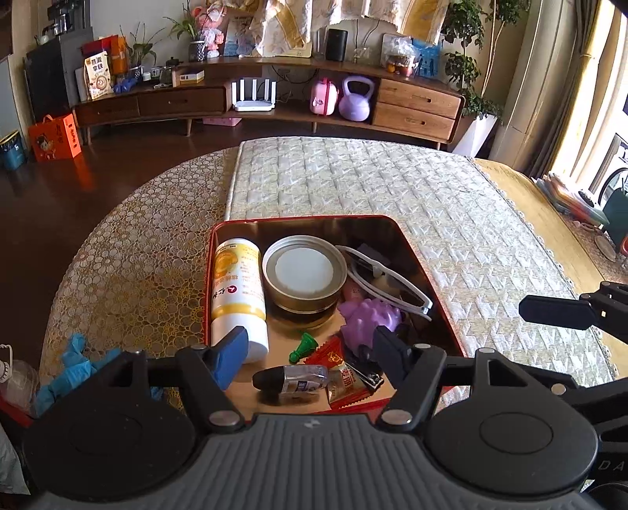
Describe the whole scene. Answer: A tray of small items, including a white and yellow bottle, a round metal tin, glasses and a purple toy, sits on a table with a textured covering. Black gripper parts fill the bottom of the view. Behind the table, a long wooden cabinet holds plants, a white router and other household things in a sunlit room.
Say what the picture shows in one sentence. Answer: A black robotic gripper is positioned by a tray of assorted small items on a covered table in a living room.
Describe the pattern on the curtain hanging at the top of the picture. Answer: Pale fabric with golden-yellow patterned areas
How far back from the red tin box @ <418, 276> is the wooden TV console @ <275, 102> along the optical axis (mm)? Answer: ~1397 millimetres.
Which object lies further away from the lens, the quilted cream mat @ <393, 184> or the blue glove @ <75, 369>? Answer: The quilted cream mat.
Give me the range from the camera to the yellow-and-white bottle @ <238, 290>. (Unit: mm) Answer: ~225 millimetres.
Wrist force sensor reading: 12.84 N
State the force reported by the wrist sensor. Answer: The wrist sensor reports a force of 12.84 N.
